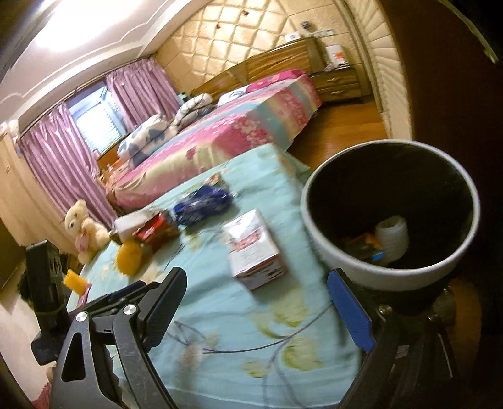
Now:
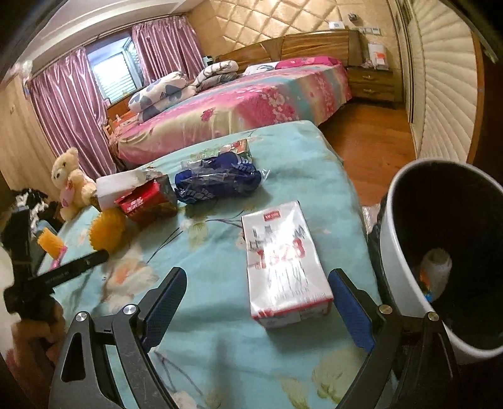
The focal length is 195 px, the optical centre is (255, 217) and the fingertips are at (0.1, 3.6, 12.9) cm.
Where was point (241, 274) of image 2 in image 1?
[225, 258]
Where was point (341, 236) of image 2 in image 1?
[284, 222]
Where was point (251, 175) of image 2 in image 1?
[223, 197]
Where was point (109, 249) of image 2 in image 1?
[133, 270]
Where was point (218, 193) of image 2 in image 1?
[204, 214]
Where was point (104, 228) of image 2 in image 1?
[127, 255]
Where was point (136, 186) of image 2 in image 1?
[146, 220]
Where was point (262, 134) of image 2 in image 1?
[233, 164]
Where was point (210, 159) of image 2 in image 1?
[195, 192]
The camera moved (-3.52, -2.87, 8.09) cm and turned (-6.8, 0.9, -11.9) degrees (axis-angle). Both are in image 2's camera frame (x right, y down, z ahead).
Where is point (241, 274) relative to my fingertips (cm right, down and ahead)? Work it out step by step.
Match in image 1: (225, 258)
Lens distortion: small
Corrected for the turn = (225, 258) rotated by (6.8, -0.9, 11.9) degrees = (217, 227)
Disparity in y = 227 - 274 = -47 px
Pixels from centre = 227 - 217 = 10 px
Depth = (focal length * move down - pixels from centre * move ahead) / disparity = (195 * (-2.87) - 10 * 8.09) / (-47) = (-559.65 - 80.9) / (-47) = -640.55 / (-47) = 13.6 cm
Right of the camera = (x - centre x) * depth / focal length = (241 - 255) * 13.6 / 195 = -1.0 cm
Down from the camera = (y - centre y) * depth / focal length = (274 - 217) * 13.6 / 195 = 4.0 cm
From the fingertips = (right, down, depth) - fingertips = (-1.0, 4.0, 13.6) - (0.1, 3.6, 12.9) = (-1.1, 0.4, 0.7) cm
If I closed now, would that point be between the fingertips? maybe
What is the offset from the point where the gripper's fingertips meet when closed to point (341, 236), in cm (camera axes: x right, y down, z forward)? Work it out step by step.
Match in image 1: (284, 222)
Lens distortion: too large to triangulate
Depth by eye ≈ 13.6 cm
Right of the camera ≈ 6.5 cm
Down from the camera ≈ 1.5 cm
From the fingertips = (right, down, depth) - fingertips = (6.5, 1.5, 13.6) - (0.1, 3.6, 12.9) = (6.4, -2.1, 0.7) cm
If I closed now, would that point be between the fingertips? no
